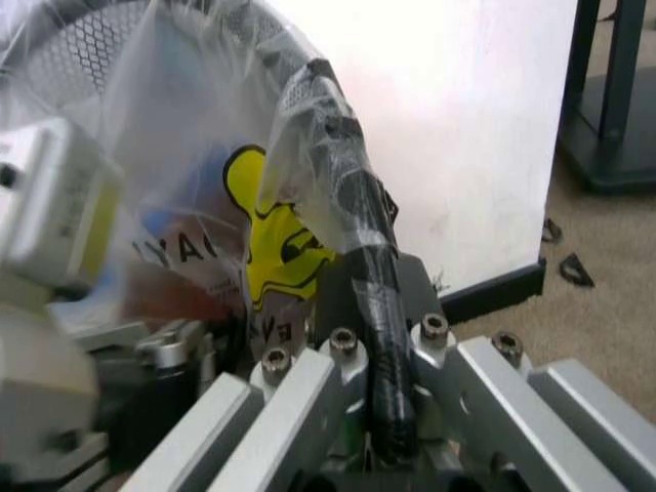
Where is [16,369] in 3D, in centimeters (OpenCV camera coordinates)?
(-8.2, 2.4, 8.8)

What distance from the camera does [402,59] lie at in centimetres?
38.5

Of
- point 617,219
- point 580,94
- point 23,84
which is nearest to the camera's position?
point 23,84

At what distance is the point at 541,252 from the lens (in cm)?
63.0

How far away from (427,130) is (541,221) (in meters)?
0.241

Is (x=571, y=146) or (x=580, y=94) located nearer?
(x=571, y=146)

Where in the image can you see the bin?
(338, 154)

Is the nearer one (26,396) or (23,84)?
(26,396)

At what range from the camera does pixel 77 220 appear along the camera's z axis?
10.7 cm

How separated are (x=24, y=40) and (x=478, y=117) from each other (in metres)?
0.441

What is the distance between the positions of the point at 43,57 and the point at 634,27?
0.947 metres

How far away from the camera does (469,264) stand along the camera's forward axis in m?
0.525

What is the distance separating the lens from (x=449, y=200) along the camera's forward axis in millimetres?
471

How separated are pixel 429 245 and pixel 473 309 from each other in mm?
136

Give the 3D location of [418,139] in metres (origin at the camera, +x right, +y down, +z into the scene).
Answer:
(0.122, -0.105, 0.427)

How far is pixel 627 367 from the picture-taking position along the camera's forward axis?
0.453 metres

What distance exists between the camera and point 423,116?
41.6 cm

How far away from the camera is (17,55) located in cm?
13.2
